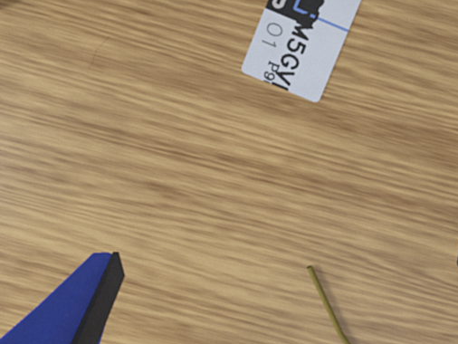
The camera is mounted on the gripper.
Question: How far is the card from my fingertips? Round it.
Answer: 22 cm.

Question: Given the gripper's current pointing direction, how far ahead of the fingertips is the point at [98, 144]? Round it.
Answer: 20 cm.

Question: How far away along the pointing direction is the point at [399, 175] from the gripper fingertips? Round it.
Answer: 18 cm.

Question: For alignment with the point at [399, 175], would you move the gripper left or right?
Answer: Right.

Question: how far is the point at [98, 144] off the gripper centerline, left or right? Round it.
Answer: Left 12 cm.

